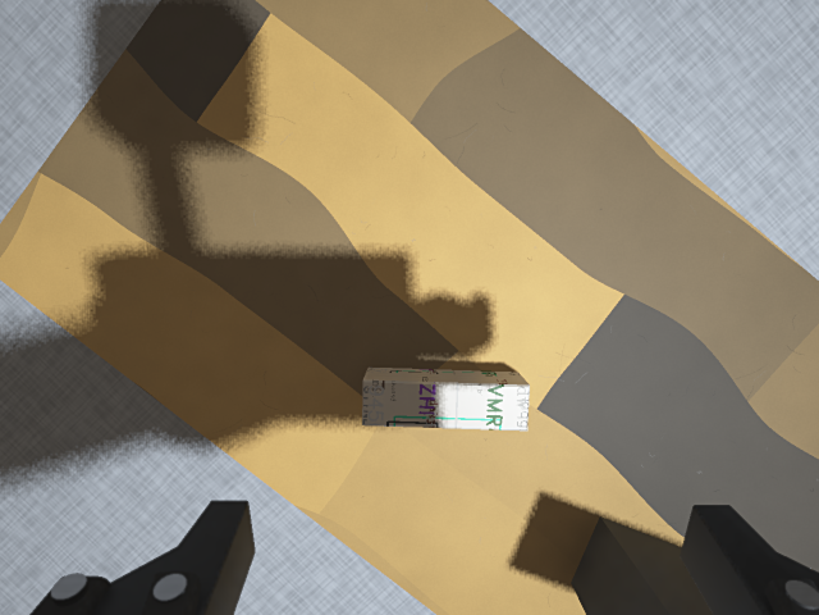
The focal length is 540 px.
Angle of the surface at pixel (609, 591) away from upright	0 degrees
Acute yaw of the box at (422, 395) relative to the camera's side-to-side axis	2 degrees
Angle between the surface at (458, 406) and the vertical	90 degrees
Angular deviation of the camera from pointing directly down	5 degrees
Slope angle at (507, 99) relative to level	0 degrees
